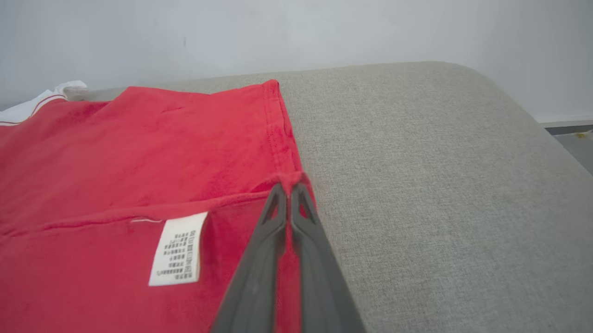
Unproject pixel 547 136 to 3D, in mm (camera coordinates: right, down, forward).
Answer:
(272, -51, 234)

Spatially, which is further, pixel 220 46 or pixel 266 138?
pixel 220 46

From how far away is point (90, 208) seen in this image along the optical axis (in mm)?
175

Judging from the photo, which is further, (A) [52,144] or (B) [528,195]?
(A) [52,144]

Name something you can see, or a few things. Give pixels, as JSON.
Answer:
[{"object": "label", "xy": [178, 249]}, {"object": "garment", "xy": [290, 178]}]

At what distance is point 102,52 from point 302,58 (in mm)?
374

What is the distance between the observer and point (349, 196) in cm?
18.0

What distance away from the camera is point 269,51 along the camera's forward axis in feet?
1.42

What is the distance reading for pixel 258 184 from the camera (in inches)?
6.87

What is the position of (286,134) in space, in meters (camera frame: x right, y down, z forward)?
(-0.010, -0.047, 0.218)

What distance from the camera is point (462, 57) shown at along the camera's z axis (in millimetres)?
469

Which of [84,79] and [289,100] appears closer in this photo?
[289,100]

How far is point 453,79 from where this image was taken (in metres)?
0.30

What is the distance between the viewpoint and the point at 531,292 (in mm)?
139

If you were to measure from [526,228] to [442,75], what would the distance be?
0.768ft

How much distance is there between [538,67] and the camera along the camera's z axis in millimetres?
490

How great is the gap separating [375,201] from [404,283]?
0.06 m

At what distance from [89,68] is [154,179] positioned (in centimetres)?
42.5
